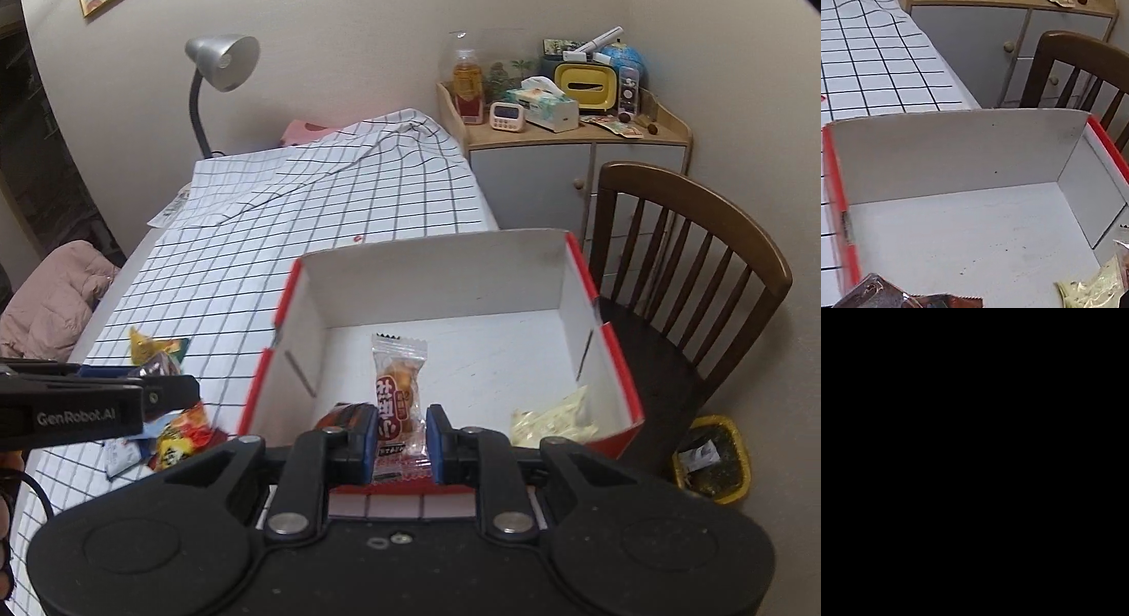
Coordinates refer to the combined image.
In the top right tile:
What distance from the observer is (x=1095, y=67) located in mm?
831

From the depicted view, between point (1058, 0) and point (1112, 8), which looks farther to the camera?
point (1112, 8)

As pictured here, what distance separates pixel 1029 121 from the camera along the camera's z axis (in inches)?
16.18

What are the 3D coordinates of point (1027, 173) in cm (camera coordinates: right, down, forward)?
(6.0, 2.1, 46.6)

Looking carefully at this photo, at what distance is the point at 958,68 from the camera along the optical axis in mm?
916

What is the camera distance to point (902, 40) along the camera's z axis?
66.5cm

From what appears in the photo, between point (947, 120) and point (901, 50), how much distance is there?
0.313 m

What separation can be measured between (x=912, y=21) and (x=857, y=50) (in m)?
0.151

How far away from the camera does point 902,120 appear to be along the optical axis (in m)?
0.351

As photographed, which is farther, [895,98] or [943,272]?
[895,98]

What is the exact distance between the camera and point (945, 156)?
0.400 m

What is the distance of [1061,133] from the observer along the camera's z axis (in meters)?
0.438

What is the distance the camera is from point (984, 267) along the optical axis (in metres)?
0.386

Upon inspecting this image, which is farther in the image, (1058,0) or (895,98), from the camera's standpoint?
(1058,0)

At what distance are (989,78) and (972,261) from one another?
2.174 feet

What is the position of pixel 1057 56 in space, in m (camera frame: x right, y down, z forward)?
(0.180, -0.205, 0.843)

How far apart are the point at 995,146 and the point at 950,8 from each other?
48.0 centimetres
